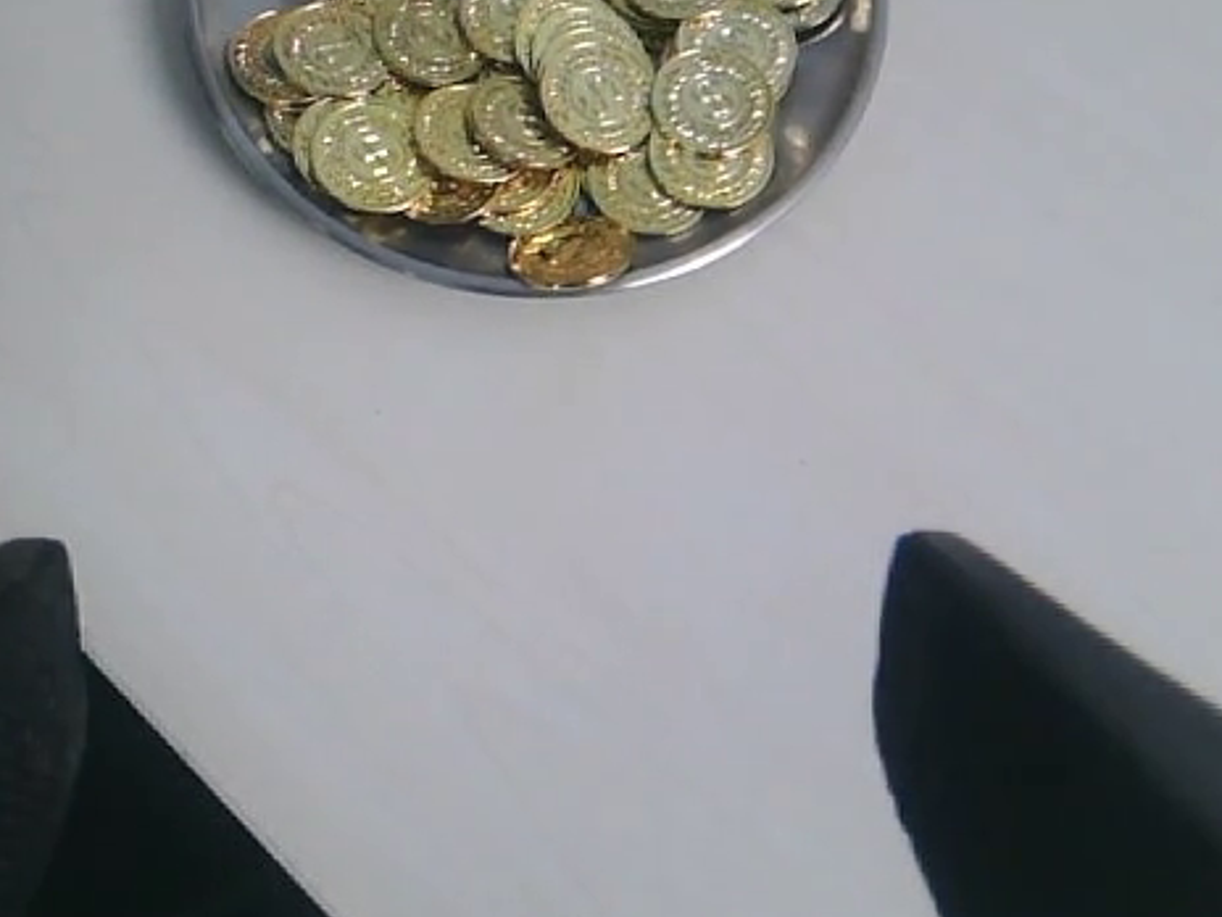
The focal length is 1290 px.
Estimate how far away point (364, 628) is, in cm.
32.8
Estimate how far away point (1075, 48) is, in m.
0.404
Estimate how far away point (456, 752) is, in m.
0.318
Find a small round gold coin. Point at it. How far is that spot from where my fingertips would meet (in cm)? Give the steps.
Where the fingertips would meet: pixel (486, 634), depth ≈ 12.0 cm
Small round gold coin: pixel (583, 254), depth ≈ 35.7 cm
Forward = object depth - fingertip depth = 35.7 - 12.0 = 23.7 cm
Right of the fingertips ≈ 3.0 cm
Down from the fingertips ≈ -3.8 cm
Straight-line distance = √(forward² + right² + down²) = √(23.7² + 3.0² + (-3.8)²) = 24.2 cm
